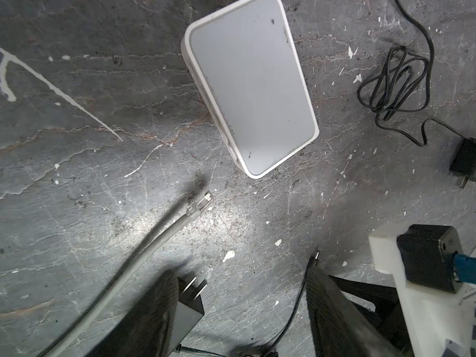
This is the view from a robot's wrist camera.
- the black adapter sideways distance from gripper: 12.5 inches right.
- the switch sideways distance from gripper: 0.3 inches right.
- gripper advance to level with the black adapter: 7.5 inches.
- the switch vertical offset from gripper line, gripper frame: 2.7 inches up.
- the switch depth value: 5.5 inches.
